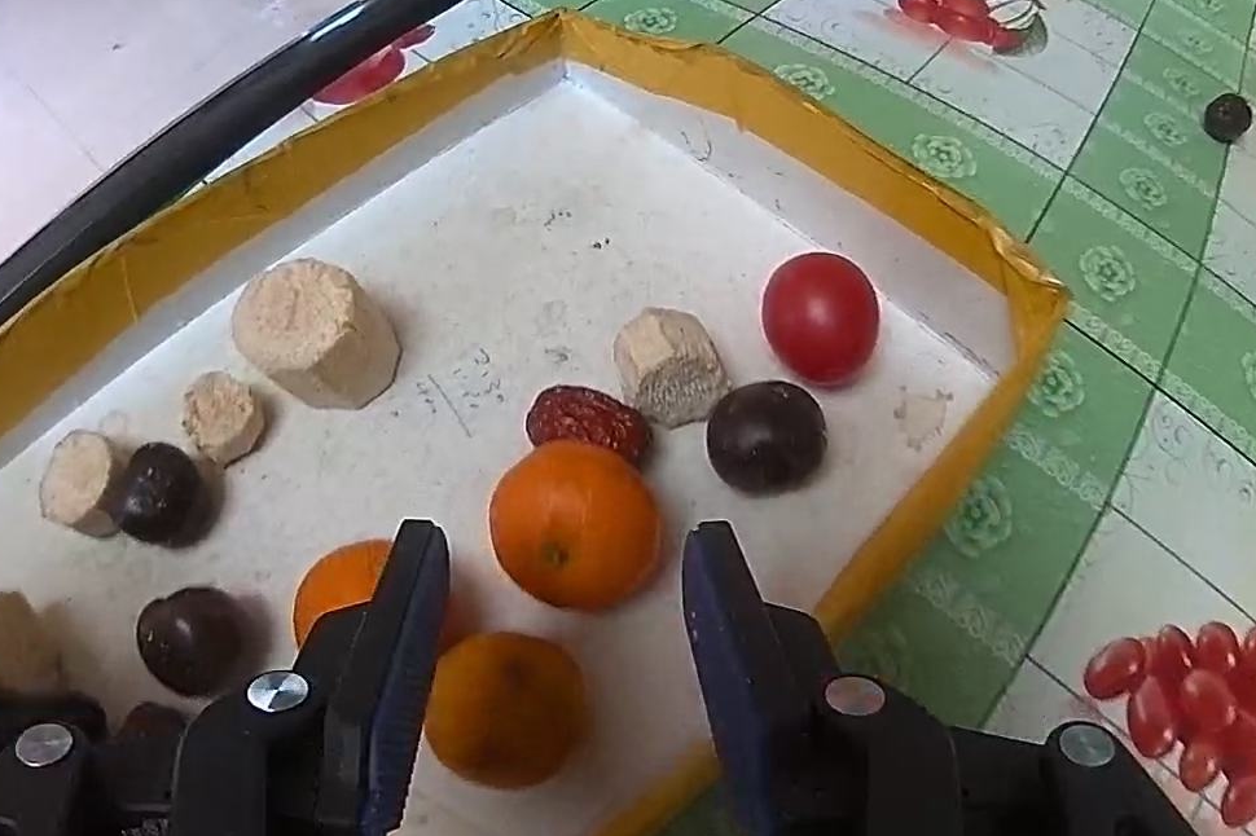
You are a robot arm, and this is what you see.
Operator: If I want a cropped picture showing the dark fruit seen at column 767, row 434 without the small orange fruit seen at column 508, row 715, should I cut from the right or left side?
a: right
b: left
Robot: b: left
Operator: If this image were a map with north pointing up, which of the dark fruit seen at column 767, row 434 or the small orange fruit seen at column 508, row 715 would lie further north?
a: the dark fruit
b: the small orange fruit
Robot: a: the dark fruit
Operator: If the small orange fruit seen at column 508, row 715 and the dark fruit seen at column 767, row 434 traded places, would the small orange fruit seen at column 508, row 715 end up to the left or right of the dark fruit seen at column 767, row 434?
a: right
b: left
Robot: a: right
